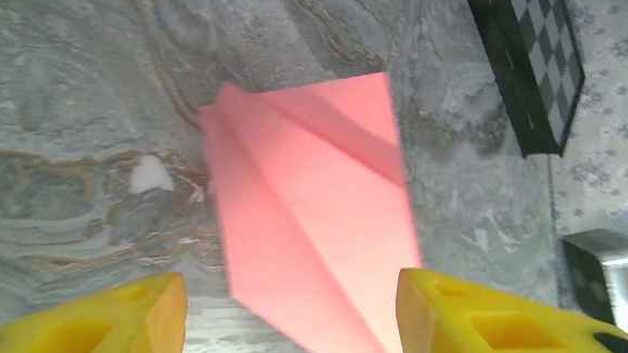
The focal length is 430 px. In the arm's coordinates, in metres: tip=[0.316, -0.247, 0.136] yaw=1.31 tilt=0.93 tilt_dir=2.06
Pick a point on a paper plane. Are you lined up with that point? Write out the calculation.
Paper plane: at (307, 172)
Going straight down, the gripper lands at: (89, 243)
Error right in the picture ≈ 0.080 m
Error up in the picture ≈ 0.031 m
Picture right, in the arm's axes = (cos(yaw), sin(yaw)) = (cos(1.31), sin(1.31)) = (0.258, 0.966)
Picture up, in the arm's axes = (-sin(yaw), cos(yaw)) = (-0.966, 0.258)
Move = error right × picture right + error up × picture up = 0.080 × (0.258, 0.966) + 0.031 × (-0.966, 0.258) = (-0.009, 0.085) m
Goal = tip + move = (0.316, -0.247) + (-0.009, 0.085) = (0.307, -0.162) m
Distance to move = √((-0.009)² + 0.085²) = 0.085 m
Lined up (within 0.02 m)? 0.085 ≥ 0.02, so no
